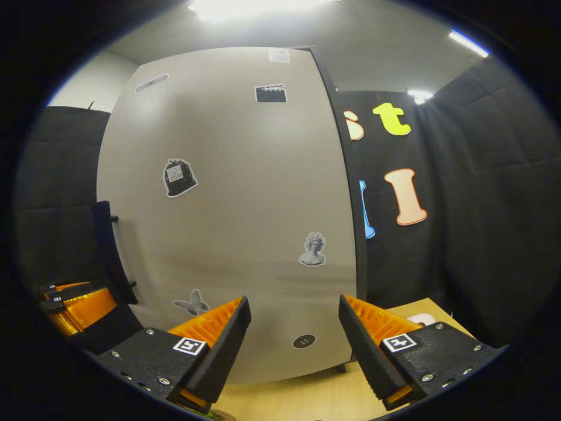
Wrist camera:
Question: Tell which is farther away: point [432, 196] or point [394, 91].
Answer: Point [394, 91]

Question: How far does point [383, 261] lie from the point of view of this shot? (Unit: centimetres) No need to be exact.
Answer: 63 cm

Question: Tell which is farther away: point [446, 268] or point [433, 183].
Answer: Point [433, 183]

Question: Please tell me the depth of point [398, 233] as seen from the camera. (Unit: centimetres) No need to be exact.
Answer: 64 cm

